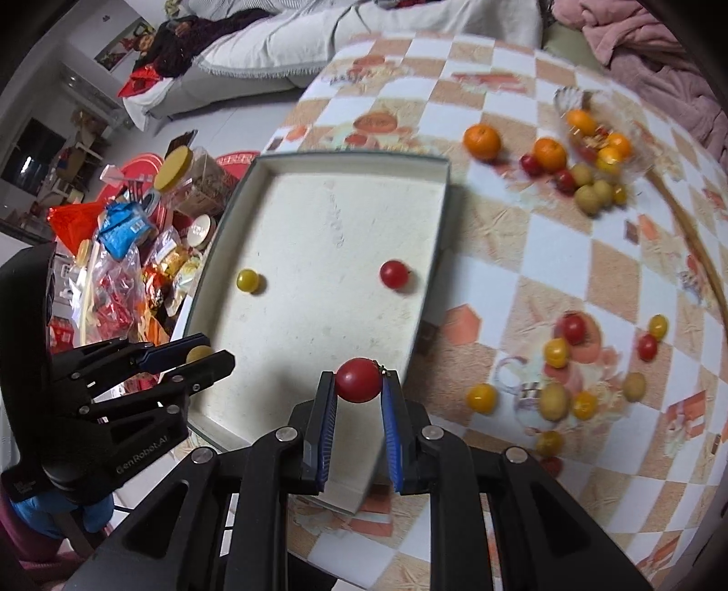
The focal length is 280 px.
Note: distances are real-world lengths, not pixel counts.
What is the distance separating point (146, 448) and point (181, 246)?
1.809 feet

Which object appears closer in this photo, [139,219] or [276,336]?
[276,336]

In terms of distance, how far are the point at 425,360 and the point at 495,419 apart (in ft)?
0.239

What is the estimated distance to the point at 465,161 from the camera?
22.9cm

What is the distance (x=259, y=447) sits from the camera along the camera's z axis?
6.9cm

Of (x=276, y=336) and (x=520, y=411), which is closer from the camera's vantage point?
(x=520, y=411)

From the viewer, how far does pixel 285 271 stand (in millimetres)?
252

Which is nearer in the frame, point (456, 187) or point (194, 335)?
point (194, 335)

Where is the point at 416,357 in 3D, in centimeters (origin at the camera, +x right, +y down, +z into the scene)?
(4.5, 3.6, 20.8)

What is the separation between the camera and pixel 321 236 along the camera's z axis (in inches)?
9.80

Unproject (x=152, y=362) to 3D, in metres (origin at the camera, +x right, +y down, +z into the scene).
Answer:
(-0.138, 0.035, 0.149)

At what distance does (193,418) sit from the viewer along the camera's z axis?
232mm

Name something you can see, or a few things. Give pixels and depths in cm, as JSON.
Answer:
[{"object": "red cherry tomato", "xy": [358, 380], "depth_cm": 11.5}]

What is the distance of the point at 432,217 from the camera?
8.87 inches

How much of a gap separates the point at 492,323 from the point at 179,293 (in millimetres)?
484

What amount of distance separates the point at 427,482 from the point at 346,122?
349 mm

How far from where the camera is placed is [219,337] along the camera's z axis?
26.2 cm

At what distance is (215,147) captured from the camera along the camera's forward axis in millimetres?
1255
